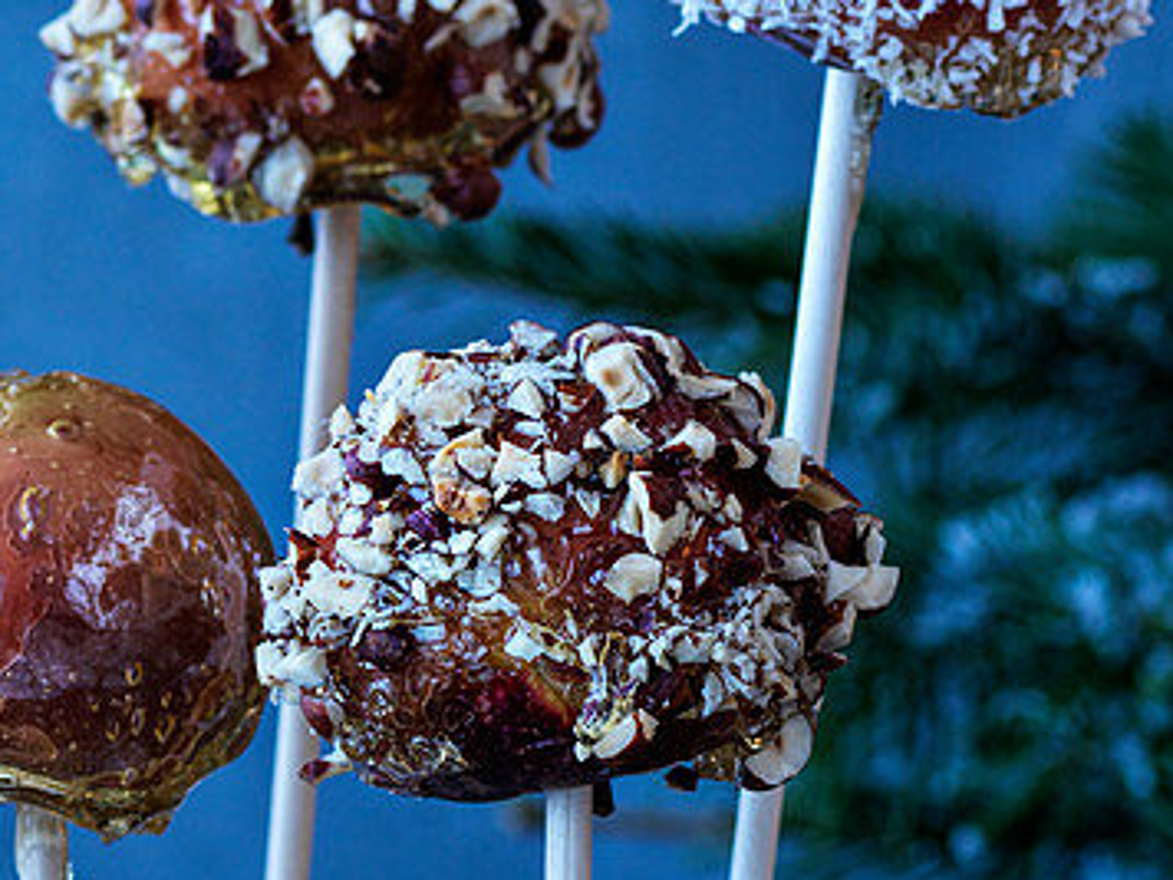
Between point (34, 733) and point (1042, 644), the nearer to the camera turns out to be point (34, 733).
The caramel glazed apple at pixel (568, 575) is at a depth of 22.2 inches.
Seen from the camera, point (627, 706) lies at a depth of 22.4 inches.
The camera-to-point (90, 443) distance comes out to 23.9 inches.
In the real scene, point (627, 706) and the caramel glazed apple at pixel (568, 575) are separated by 0.6 inches, point to point.
